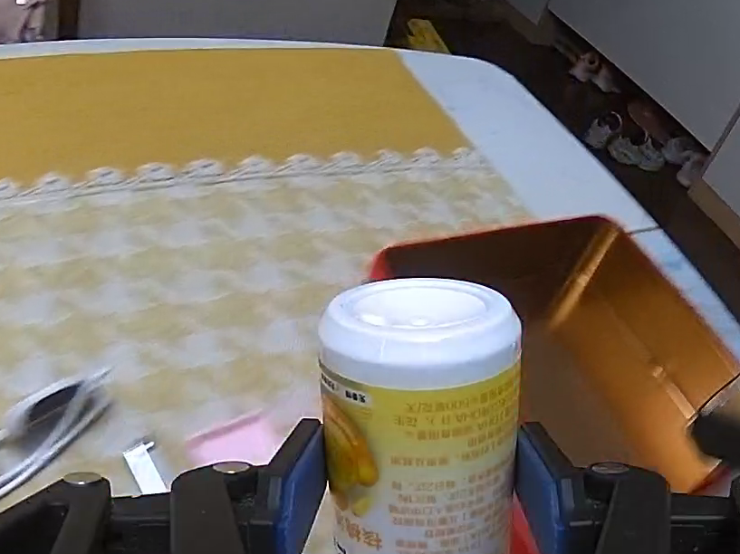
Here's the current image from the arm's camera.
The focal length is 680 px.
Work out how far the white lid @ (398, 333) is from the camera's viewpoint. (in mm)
Roughly 123mm from the viewpoint.
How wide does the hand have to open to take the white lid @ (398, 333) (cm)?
I'd estimate 3.9cm.
